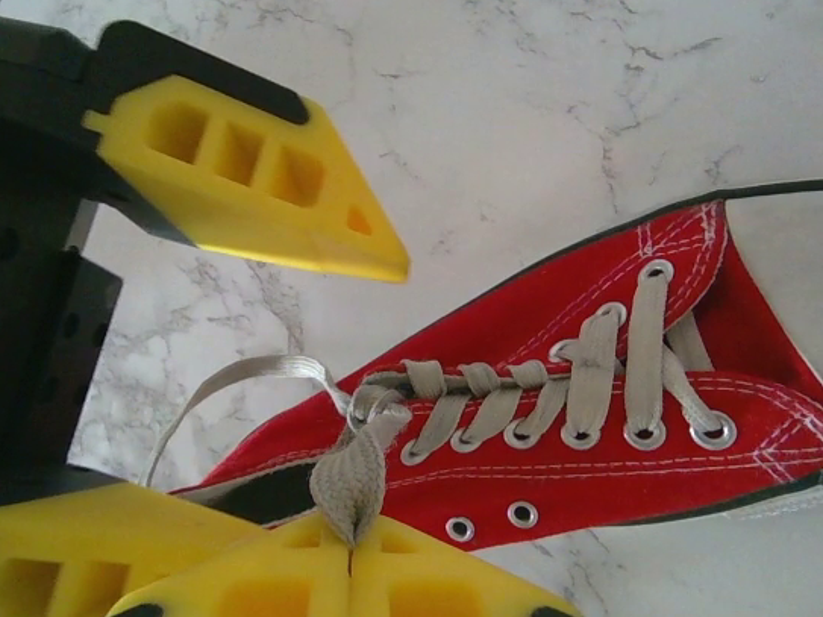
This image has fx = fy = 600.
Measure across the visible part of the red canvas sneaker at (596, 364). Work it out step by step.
Physical size ≈ 8.2 cm
Edges: (580, 243), (618, 523)
Apparent size = sqrt((618 - 580)^2 + (523 - 243)^2) = 283 px
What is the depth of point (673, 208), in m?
0.170
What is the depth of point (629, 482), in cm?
15.7
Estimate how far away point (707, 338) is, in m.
0.155
